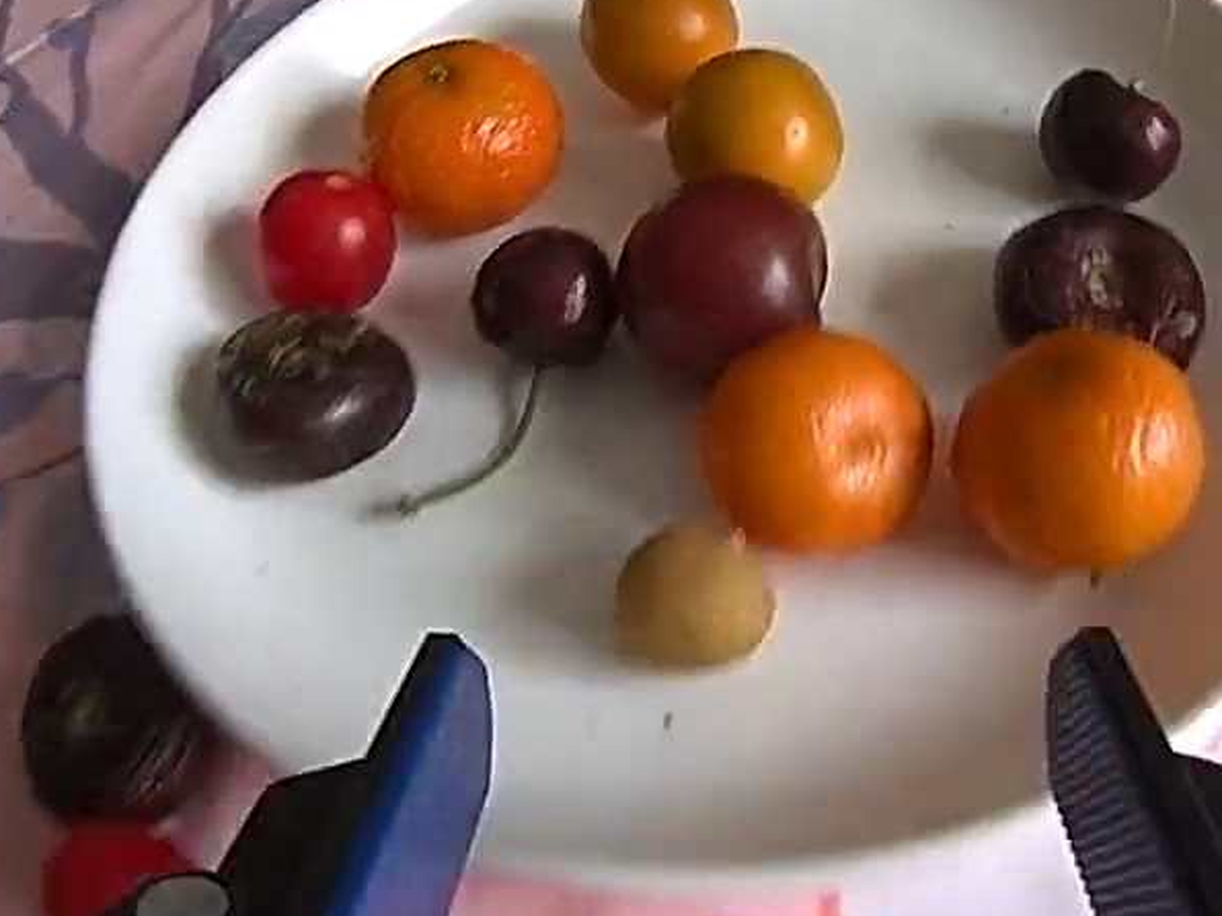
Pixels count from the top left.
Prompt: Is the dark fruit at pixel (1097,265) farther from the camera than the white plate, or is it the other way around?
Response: dark fruit

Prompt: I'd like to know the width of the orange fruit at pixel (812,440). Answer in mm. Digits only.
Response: 38

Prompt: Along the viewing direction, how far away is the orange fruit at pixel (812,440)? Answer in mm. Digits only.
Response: 199

